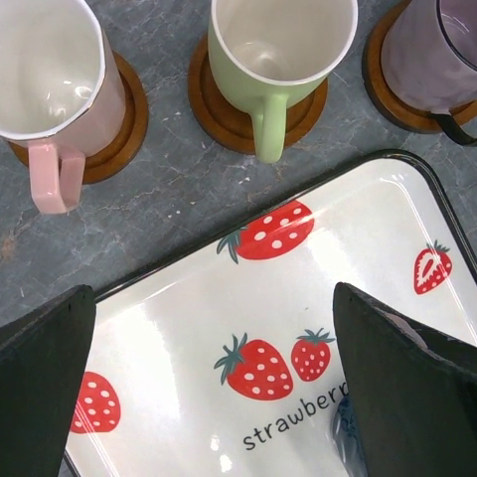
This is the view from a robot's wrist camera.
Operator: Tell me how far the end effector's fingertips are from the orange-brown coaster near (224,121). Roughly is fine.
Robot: Roughly 21 cm.
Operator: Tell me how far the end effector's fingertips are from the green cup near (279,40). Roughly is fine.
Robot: Roughly 22 cm.
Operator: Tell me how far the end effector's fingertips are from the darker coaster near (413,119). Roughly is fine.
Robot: Roughly 27 cm.
